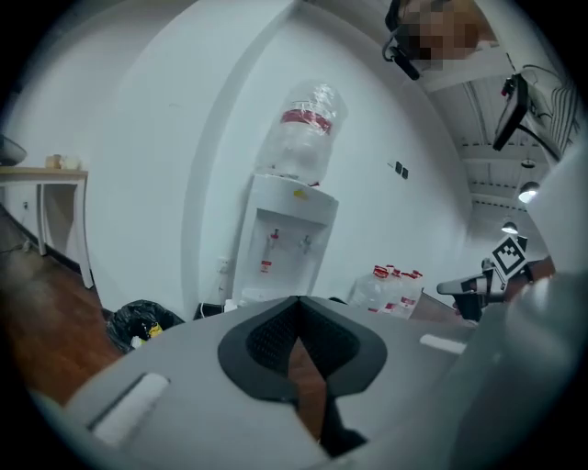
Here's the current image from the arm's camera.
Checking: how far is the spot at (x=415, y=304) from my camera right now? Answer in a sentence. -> The estimated depth of the spot at (x=415, y=304) from the camera is 103.7 cm.
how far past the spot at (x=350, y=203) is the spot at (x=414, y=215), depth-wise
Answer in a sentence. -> The distance from the camera to the spot at (x=414, y=215) exceeds that to the spot at (x=350, y=203) by 27.6 cm.
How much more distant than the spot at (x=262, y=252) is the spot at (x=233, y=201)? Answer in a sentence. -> From the camera, the spot at (x=233, y=201) is more distant than the spot at (x=262, y=252) by 19.8 cm.
